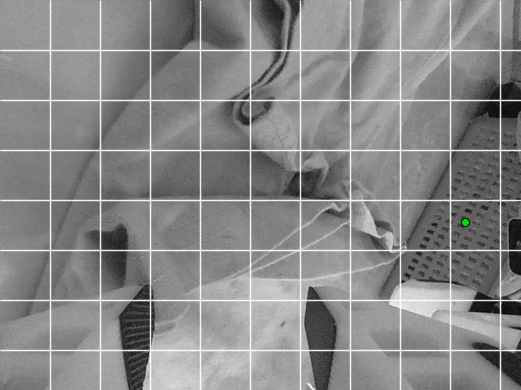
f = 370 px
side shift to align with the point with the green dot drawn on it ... 28.5 centimeters to the right
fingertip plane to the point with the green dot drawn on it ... 28.5 centimeters
